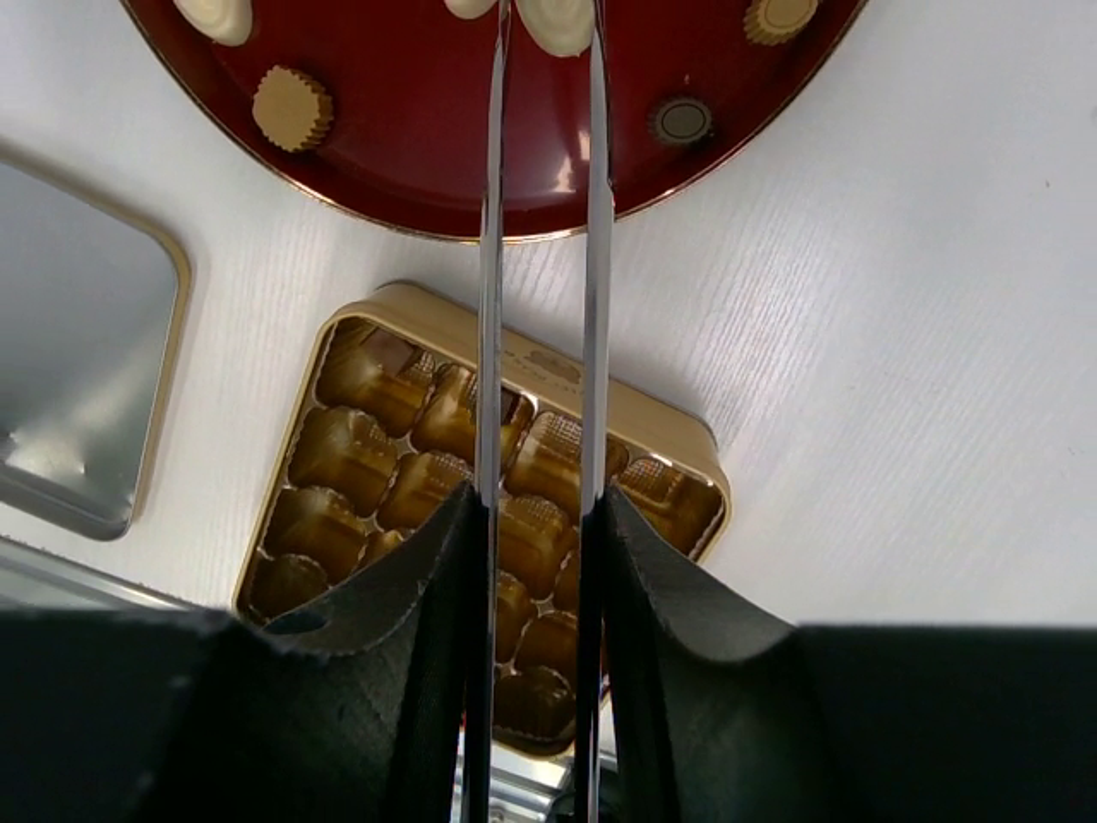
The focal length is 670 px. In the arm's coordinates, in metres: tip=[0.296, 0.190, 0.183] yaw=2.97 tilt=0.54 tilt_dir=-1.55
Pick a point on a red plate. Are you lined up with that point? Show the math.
Red plate: at (405, 67)
Going straight down, the gripper lands at: (587, 325)
Error right in the picture ≈ -0.075 m
Error up in the picture ≈ 0.106 m
Picture right, in the arm's axes = (cos(yaw), sin(yaw)) = (cos(2.97), sin(2.97)) = (-0.985, 0.171)
Picture up, in the arm's axes = (-sin(yaw), cos(yaw)) = (-0.171, -0.985)
Move = error right × picture right + error up × picture up = -0.075 × (-0.985, 0.171) + 0.106 × (-0.171, -0.985) = (0.056, -0.117) m
Goal = tip + move = (0.296, 0.190) + (0.056, -0.117) = (0.352, 0.073) m
Length of the move = √(0.056² + (-0.117)²) = 0.130 m
Lined up (within 0.02 m)? 0.130 ≥ 0.02, so no
